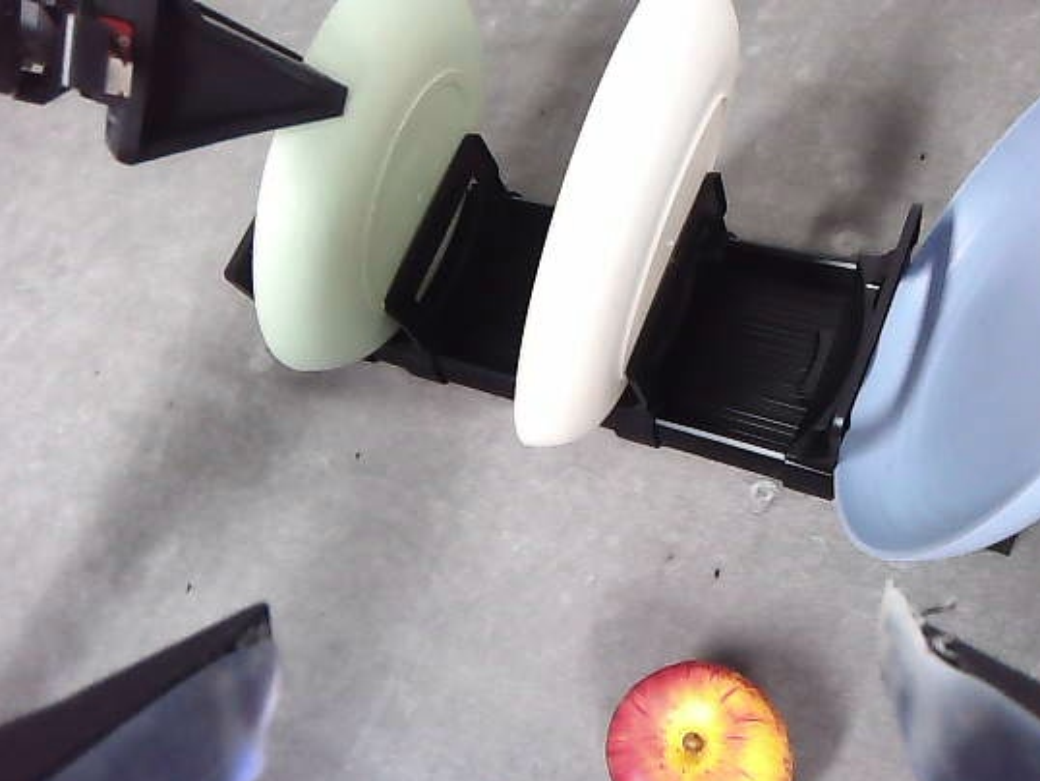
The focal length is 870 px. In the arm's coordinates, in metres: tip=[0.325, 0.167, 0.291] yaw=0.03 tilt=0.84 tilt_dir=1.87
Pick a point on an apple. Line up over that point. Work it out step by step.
Apple: at (698, 749)
Spot straight below the gripper: (743, 765)
Error right in the image ≈ -0.017 m
Error up in the image ≈ 0.007 m
Image right, in the arm's axes = (cos(yaw), sin(yaw)) = (cos(0.03), sin(0.03)) = (1.000, 0.030)
Image up, in the arm's axes = (-sin(yaw), cos(yaw)) = (-0.030, 1.000)
Move = error right · image right + error up · image up = -0.017 · (1.000, 0.030) + 0.007 · (-0.030, 1.000) = (-0.017, 0.006) m
Target = tip + move = (0.325, 0.167) + (-0.017, 0.006) = (0.308, 0.173) m
Length of the move = √((-0.017)² + 0.006²) = 0.018 m
Already lined up (within 0.02 m)? 0.018 < 0.02, so yes
